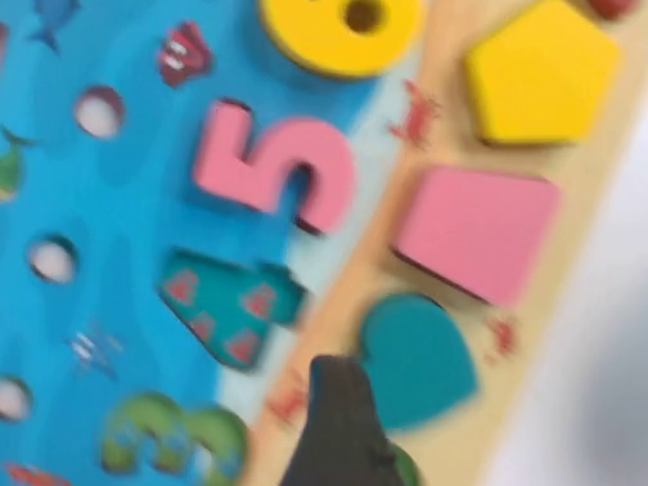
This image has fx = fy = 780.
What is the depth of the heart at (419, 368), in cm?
19.3
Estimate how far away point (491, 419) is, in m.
0.202
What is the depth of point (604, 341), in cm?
20.1
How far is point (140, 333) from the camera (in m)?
0.195
